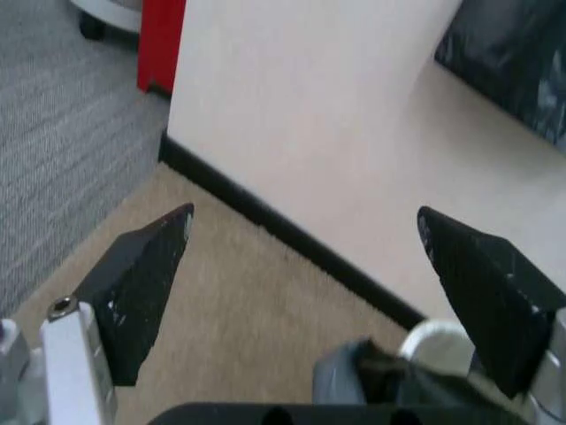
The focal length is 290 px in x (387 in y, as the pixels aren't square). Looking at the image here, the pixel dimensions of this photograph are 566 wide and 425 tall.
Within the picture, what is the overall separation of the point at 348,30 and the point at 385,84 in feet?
0.299

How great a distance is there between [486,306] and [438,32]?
43.8 centimetres

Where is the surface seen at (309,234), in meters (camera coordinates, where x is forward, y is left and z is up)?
(0.661, -0.062, -0.031)

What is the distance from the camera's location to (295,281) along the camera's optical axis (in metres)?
0.637

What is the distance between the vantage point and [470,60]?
0.387 metres

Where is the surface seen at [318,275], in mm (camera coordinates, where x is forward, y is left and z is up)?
(674, -86, -105)

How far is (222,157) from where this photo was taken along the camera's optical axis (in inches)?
24.34

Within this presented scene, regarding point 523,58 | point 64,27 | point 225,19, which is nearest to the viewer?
point 523,58

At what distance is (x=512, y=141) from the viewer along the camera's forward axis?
1.540 ft

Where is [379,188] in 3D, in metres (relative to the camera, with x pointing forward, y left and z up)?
(0.564, -0.192, 0.041)

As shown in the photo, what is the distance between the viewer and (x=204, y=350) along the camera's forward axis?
1.564 ft

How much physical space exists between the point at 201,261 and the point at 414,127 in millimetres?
435

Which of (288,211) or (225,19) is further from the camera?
(288,211)

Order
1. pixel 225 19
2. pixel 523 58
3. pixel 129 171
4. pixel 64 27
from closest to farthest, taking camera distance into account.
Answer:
pixel 523 58 < pixel 225 19 < pixel 129 171 < pixel 64 27

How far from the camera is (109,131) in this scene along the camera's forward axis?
62.0cm

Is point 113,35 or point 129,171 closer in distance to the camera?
point 129,171

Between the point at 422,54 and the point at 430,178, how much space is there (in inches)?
6.72

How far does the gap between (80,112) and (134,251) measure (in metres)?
0.684

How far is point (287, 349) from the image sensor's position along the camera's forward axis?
0.540 m

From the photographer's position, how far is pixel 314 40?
46.4cm

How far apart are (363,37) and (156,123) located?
505 mm

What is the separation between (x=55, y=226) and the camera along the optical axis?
1.535ft

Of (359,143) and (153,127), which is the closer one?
(359,143)
